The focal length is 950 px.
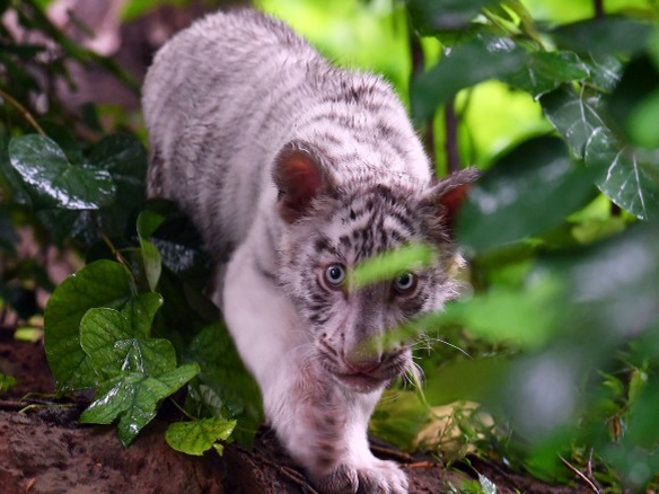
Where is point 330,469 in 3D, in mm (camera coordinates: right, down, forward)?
(1, 572, 2430)

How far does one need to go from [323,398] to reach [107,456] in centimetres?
58

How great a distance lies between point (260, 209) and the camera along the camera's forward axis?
3.04m

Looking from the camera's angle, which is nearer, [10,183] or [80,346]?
[80,346]

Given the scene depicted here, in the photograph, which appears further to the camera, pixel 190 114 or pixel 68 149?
pixel 190 114

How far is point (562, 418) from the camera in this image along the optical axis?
3.12 ft

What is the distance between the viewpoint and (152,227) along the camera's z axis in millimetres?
2727

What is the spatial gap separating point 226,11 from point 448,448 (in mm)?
2282

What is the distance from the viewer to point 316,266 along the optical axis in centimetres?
266

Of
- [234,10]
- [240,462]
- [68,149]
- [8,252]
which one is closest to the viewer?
[240,462]

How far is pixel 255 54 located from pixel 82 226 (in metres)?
1.14

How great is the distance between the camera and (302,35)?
13.0 feet

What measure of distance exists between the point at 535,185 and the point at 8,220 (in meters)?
2.93

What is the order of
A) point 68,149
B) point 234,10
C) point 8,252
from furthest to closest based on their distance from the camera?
point 234,10 > point 8,252 > point 68,149

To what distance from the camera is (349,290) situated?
2493 mm

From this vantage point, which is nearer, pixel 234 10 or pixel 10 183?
pixel 10 183

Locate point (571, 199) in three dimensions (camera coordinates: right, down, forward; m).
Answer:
(0.26, -0.05, 1.00)

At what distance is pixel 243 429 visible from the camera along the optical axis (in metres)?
2.42

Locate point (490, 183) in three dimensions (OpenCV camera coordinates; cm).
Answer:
(19, -7, 111)

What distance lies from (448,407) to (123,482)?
1343mm

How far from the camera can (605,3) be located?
14.1 feet

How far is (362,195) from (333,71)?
3.01 feet

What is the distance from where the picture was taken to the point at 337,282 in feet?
8.48
